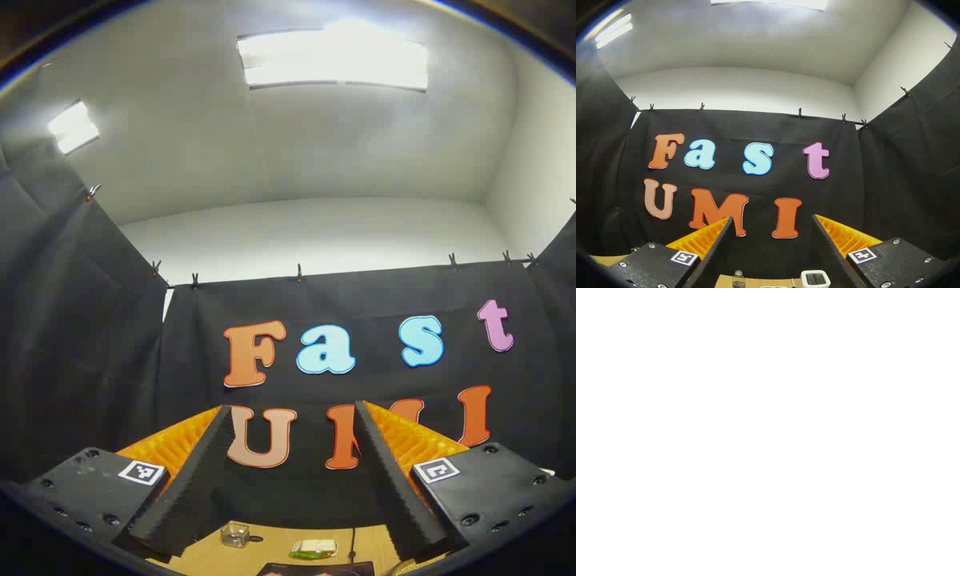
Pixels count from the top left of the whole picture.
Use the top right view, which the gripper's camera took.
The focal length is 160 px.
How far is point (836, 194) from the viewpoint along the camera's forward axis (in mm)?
942

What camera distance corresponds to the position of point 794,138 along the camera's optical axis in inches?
43.82

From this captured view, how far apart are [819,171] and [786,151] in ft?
0.883

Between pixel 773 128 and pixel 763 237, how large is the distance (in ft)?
2.667

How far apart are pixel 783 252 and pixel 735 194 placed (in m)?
0.496

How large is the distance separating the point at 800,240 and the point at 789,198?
12.44 inches

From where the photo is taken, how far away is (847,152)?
1088 mm

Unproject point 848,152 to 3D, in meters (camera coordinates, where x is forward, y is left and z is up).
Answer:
(1.087, -0.587, -0.059)

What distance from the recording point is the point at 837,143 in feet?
3.758

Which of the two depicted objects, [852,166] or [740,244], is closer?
[740,244]

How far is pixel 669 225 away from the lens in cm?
70.3

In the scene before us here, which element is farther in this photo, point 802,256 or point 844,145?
point 844,145

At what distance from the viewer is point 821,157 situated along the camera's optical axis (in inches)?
41.53

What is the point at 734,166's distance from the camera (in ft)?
3.180

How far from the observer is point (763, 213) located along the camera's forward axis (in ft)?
2.767

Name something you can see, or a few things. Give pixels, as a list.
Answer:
- small clear bottle (738,283)

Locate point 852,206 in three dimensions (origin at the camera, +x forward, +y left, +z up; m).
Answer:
(0.889, -0.568, -0.454)
